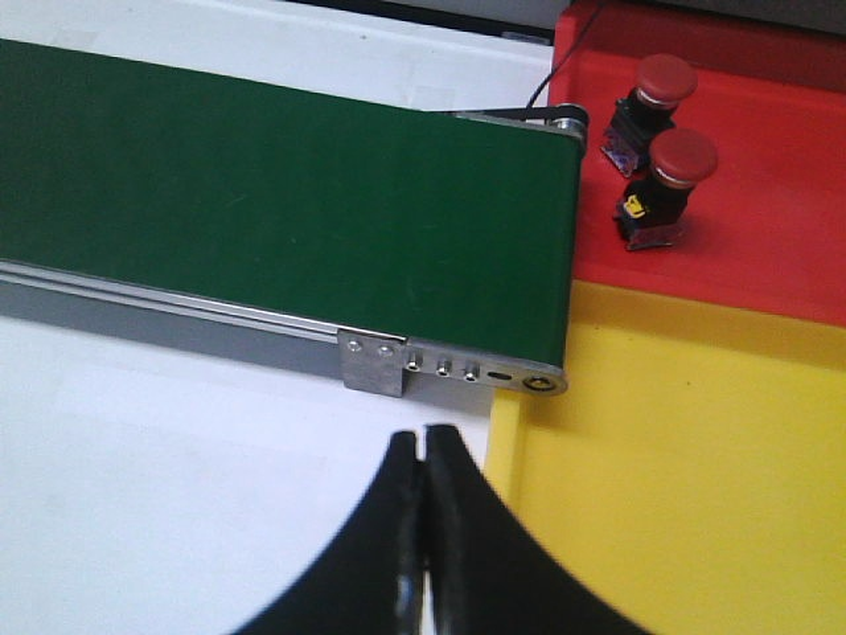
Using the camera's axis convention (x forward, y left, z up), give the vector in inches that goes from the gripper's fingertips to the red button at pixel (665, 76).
(11.3, -5.9, 6.7)
